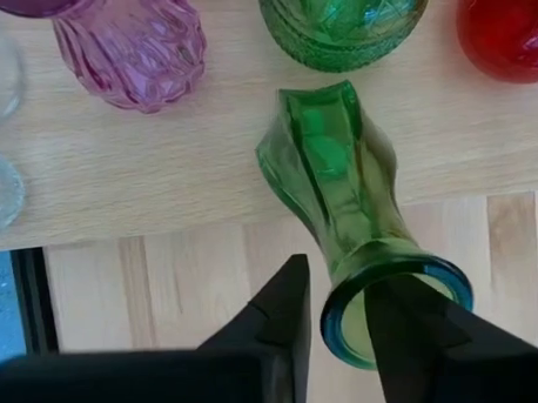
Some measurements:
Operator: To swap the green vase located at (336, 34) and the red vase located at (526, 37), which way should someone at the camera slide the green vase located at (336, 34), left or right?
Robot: right
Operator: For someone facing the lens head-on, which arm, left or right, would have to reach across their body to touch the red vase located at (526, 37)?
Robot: right
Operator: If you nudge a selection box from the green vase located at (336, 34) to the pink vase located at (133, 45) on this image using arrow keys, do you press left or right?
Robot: left
